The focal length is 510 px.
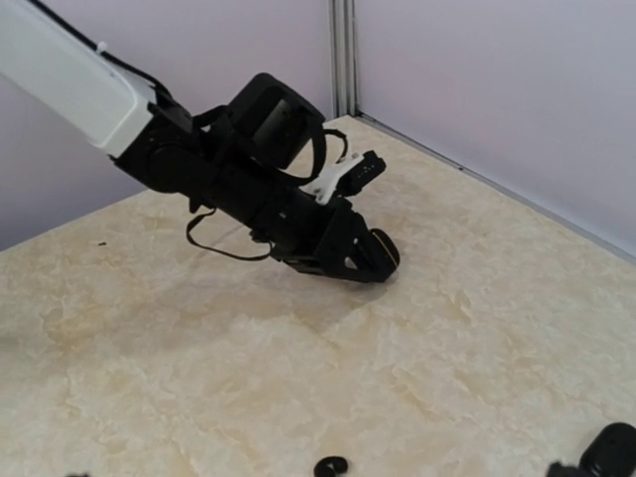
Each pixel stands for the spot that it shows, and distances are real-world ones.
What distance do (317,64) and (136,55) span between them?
33.1 cm

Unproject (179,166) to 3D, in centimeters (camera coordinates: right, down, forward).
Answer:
(-10.6, -5.8, 39.4)

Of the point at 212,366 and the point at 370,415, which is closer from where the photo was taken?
the point at 370,415

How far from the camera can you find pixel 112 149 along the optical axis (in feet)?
1.211

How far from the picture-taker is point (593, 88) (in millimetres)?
541

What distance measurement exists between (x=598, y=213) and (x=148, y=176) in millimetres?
541

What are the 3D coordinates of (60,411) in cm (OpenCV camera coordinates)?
(-23.6, 16.2, 43.1)

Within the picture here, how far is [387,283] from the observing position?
544mm

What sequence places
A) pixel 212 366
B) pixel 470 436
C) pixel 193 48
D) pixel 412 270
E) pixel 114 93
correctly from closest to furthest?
pixel 114 93, pixel 470 436, pixel 212 366, pixel 412 270, pixel 193 48

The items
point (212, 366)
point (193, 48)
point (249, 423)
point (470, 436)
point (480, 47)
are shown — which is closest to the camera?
point (470, 436)

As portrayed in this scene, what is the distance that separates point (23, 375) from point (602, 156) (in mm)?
700

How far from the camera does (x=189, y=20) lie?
70.3 cm

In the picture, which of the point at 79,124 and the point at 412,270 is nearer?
the point at 79,124

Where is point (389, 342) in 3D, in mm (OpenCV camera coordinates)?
(73, 99, 479)

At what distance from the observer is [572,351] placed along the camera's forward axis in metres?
0.450

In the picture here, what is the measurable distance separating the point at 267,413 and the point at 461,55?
1.809 feet

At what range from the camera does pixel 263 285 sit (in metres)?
0.555

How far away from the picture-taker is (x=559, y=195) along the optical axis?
0.642 m

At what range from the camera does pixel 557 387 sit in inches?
16.56

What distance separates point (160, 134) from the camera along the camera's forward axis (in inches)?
14.85

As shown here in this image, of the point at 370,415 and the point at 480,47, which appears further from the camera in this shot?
the point at 480,47

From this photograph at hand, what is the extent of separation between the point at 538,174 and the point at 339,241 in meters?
0.357

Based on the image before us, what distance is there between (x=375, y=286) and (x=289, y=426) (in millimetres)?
189
